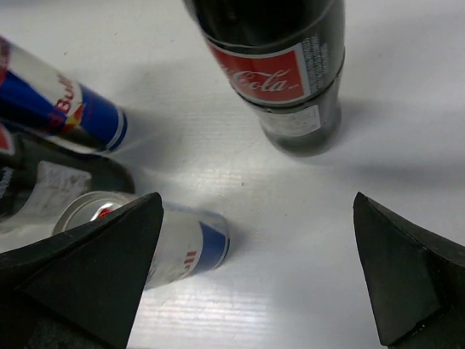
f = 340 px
How far forward of the tool tip is the can at pixel [31, 95], along the tool axis? A rough figure will do. -> 9 cm
Say the depth of the cola bottle at pixel [270, 17]. A rough figure will do. -> 11 cm
how far left-right is the can at pixel [31, 95] relative to the hand
A rough figure will do. -> 15 cm left
Can you confirm the jaws are lined up with the cola bottle at pixel [270, 17] to within 5 cm? -> no
